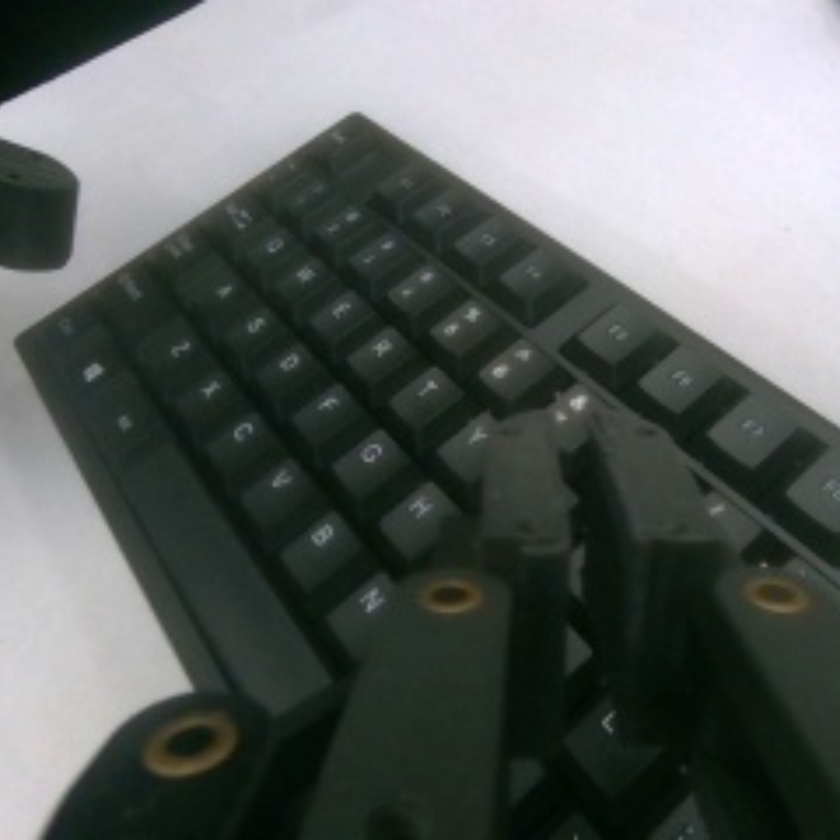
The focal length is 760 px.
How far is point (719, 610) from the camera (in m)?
0.067
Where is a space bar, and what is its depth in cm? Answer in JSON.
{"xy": [253, 638], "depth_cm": 14.9}
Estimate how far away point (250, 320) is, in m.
0.198
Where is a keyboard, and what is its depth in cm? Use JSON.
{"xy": [278, 376], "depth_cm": 18.5}
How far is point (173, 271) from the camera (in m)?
0.217
